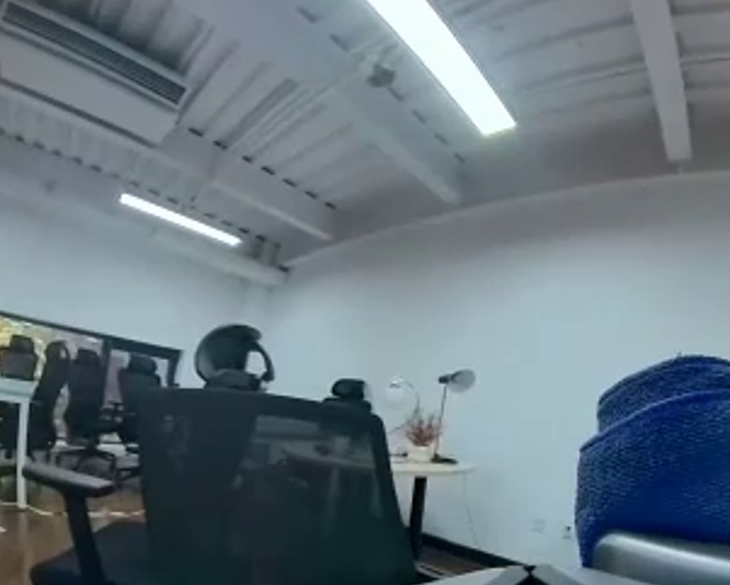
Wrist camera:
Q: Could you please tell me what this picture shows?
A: It shows an office-like room with white walls, black mesh chairs, a small round table holding a lamp and a plant, and a blue textured item at the right.
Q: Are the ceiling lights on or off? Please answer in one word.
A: On
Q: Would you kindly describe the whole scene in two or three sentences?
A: The view looks up across a bright room with a white beamed ceiling, long light fixtures and plain white walls. A black mesh chair stands in the foreground, with more black chairs on the left near a dark-framed opening or window. Towards the back is a small round table with a desk lamp and a reddish plant in a pot, and a blue textured item sits at the right edge.
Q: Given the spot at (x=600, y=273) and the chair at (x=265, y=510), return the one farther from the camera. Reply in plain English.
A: Looking at the spot at (x=600, y=273) and the chair at (x=265, y=510), the one further back is the spot at (x=600, y=273).
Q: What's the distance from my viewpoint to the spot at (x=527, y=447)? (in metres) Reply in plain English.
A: The depth at the spot at (x=527, y=447) is 1.97 metres.
